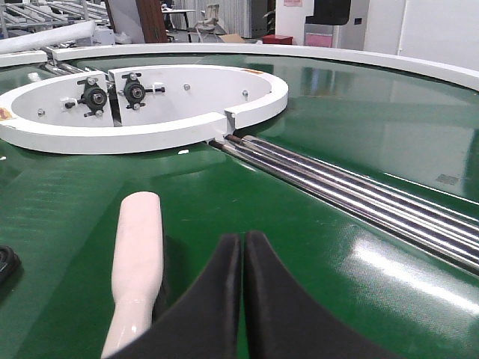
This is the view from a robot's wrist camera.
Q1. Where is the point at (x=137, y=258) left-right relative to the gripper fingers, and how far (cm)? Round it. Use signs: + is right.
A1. -8

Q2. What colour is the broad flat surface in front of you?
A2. Dark green.

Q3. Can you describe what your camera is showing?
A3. A shiny dark green surface with a pale pink rounded object on it, several long metal rods, white curved-edged structures with dark fittings behind, and dark parts at the bottom edge.

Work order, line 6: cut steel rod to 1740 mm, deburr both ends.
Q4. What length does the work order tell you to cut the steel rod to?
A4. The work order says to cut it to 1740 mm.

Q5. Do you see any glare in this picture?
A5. Yes, there is a bright patch of glare towards the lower right.

